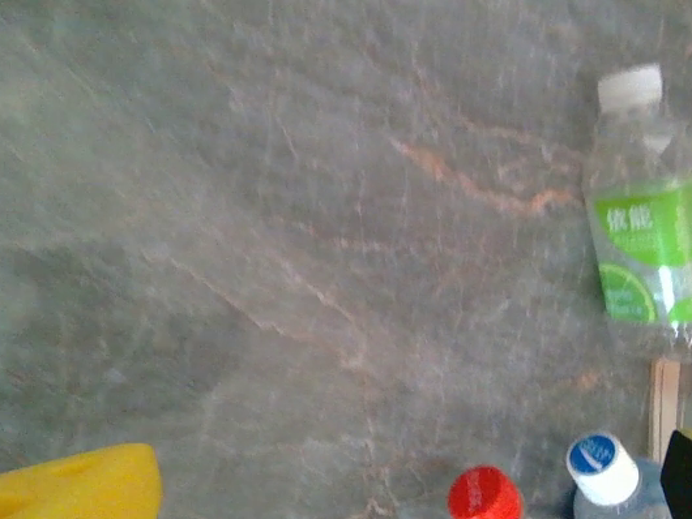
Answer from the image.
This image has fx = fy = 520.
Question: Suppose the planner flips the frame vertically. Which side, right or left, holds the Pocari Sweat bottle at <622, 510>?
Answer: right

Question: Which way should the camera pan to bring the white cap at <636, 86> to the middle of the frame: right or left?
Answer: right

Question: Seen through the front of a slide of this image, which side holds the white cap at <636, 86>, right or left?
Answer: right

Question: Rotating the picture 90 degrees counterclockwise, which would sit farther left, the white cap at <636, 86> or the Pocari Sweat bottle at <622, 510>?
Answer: the white cap

